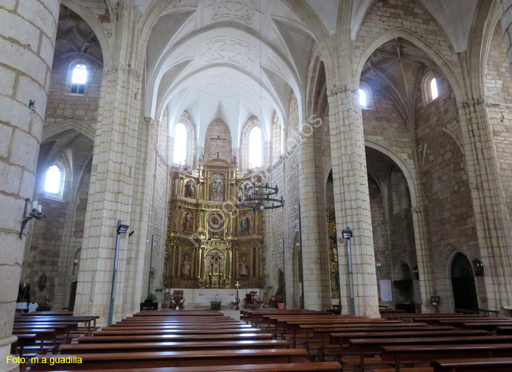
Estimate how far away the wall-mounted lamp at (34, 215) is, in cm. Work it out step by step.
Edge pixels: (28, 198), (21, 239)
Physical size ≈ 39.2 cm
Size in pixels = √((28 − 21)² + (239 − 198)²) = 42 px
Focal length ≈ 370 px
Distance from the camera = focal length × physical size / size in pixels = 370 × 39.2 / 42 = 345.3 cm
